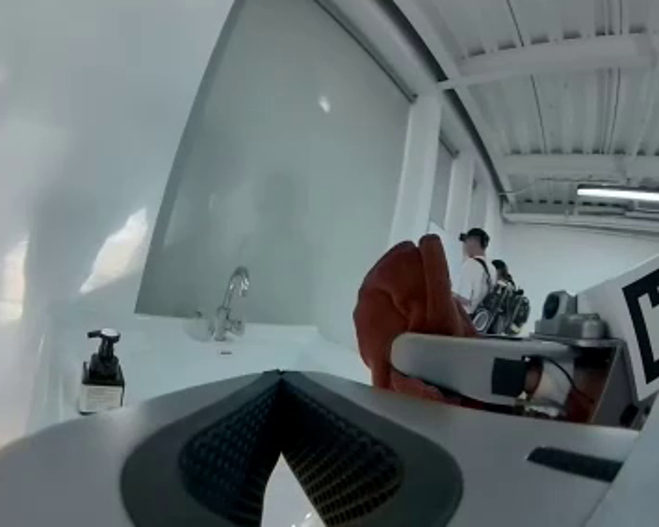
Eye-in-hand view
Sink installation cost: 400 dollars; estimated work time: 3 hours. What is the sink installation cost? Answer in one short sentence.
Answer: The sink installation cost is 400 dollars.
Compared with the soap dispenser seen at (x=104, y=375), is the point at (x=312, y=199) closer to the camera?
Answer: no
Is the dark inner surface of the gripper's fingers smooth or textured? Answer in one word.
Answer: Textured
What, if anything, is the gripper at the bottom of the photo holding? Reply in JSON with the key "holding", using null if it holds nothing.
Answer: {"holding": null}
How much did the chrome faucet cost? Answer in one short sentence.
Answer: I can't tell the faucet's price from the photo.
